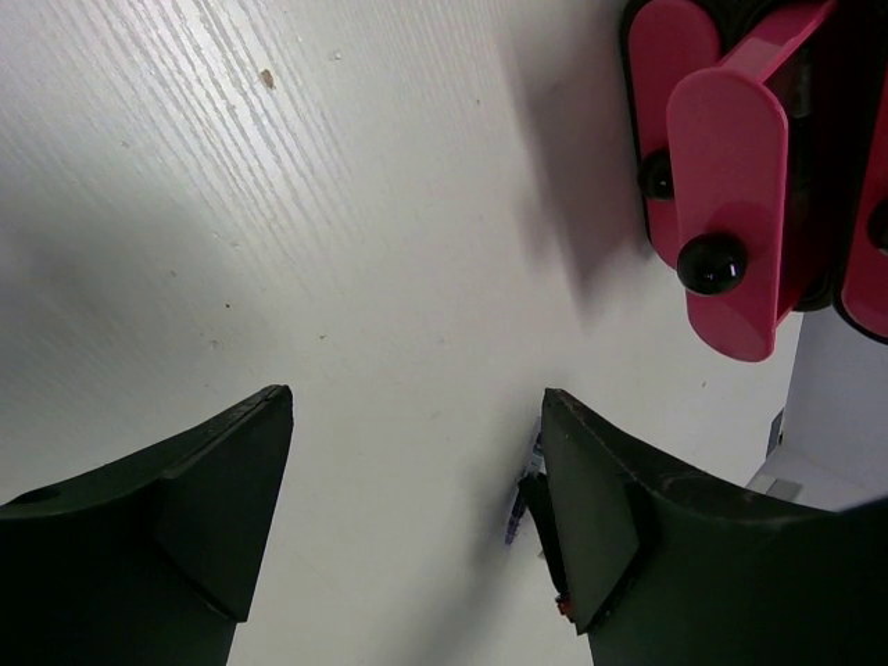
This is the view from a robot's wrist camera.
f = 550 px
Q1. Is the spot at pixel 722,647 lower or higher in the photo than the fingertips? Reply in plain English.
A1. In the photo, the spot at pixel 722,647 appears lower than the fingertips.

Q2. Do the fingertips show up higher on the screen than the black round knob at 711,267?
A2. No.

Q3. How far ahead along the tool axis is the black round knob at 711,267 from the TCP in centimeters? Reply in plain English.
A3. 10.4 centimeters.

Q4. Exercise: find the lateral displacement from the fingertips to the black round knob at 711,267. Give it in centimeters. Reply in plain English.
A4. Best guess: 13.3 centimeters right.

